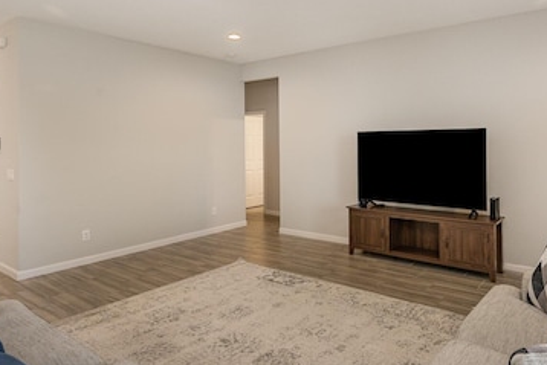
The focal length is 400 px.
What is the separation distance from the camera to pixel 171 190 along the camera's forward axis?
5755 mm

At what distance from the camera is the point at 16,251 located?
178 inches

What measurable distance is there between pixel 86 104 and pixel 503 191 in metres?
4.82

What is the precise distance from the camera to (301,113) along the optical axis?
5738 mm

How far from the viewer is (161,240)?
567cm

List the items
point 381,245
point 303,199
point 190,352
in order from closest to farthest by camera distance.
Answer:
1. point 190,352
2. point 381,245
3. point 303,199

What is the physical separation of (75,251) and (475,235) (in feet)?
14.4

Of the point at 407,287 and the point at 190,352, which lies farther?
the point at 407,287

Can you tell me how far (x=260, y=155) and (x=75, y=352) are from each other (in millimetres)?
6617

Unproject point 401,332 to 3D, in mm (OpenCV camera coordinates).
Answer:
(936, 1057, 2869)

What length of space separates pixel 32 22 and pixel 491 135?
5.04 meters

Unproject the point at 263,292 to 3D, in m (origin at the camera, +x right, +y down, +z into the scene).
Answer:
(-0.06, 0.97, 3.75)

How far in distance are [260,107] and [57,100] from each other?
3950 mm

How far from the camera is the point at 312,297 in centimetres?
359

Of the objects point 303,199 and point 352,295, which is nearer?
point 352,295

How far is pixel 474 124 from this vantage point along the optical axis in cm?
414

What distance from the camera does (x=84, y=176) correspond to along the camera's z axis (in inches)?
193

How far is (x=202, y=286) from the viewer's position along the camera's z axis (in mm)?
3966

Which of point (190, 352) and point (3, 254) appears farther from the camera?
point (3, 254)

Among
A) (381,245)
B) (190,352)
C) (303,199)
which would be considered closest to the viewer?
(190,352)

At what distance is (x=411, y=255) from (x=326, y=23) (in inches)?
109

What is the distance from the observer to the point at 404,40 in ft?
15.1

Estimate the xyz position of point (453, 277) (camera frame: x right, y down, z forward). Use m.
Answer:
(1.84, 0.95, 3.94)
